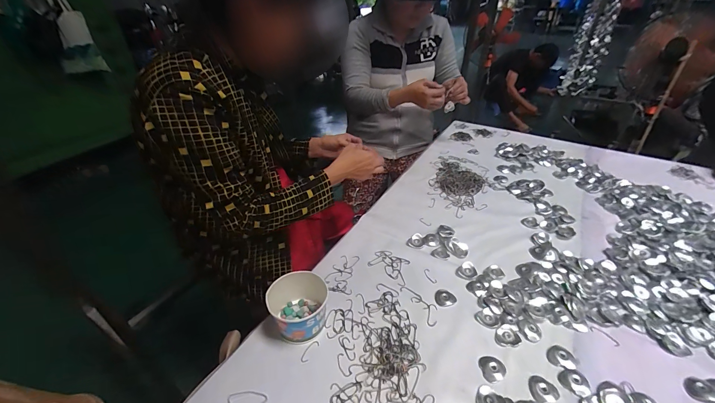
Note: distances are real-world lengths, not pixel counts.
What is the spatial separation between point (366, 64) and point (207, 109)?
27.36 inches

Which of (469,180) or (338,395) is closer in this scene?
(338,395)

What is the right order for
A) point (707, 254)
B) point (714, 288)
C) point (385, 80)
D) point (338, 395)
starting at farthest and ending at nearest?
point (385, 80) → point (707, 254) → point (714, 288) → point (338, 395)

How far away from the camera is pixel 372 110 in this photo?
108.3 centimetres

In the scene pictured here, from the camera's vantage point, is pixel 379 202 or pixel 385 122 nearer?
pixel 379 202

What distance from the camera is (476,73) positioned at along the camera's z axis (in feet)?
7.944

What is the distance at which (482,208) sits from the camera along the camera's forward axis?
2.542ft

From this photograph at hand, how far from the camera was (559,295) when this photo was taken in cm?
54.6

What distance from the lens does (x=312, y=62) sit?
1.216 m

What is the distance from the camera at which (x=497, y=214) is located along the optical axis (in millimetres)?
752

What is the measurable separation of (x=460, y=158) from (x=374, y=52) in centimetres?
46.3

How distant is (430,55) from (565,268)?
0.841m

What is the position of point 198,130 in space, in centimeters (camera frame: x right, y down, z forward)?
(-26.1, -11.6, 50.8)

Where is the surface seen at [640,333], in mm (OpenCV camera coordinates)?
(452, 211, 496)

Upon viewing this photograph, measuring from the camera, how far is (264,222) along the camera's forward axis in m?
0.613

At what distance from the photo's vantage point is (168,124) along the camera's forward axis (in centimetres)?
50.4

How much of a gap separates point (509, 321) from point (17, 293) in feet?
5.881

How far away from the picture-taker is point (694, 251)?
0.619 metres

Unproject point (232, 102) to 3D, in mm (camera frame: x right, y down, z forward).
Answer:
(-226, -180, 563)

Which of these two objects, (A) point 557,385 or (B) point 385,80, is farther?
(B) point 385,80

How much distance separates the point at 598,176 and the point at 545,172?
0.128 m

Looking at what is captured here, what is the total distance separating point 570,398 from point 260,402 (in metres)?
0.423

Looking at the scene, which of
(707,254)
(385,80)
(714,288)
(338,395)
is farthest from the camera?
(385,80)
